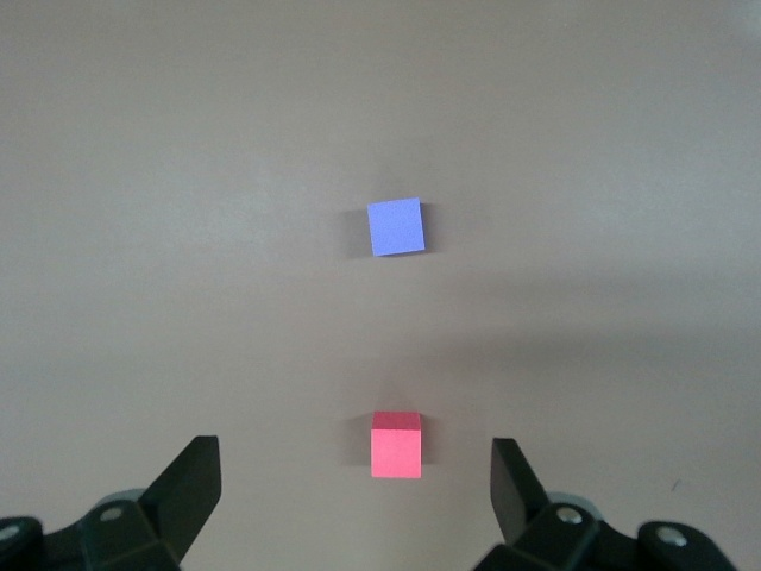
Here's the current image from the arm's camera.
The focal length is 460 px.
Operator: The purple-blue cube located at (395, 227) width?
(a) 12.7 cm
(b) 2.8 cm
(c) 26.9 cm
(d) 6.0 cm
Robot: d
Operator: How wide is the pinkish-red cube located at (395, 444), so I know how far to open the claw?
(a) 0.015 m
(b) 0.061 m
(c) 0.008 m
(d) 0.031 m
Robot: b
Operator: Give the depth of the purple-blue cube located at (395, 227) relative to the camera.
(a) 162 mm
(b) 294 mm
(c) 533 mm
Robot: c
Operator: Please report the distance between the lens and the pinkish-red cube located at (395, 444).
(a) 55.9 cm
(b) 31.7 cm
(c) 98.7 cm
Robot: a
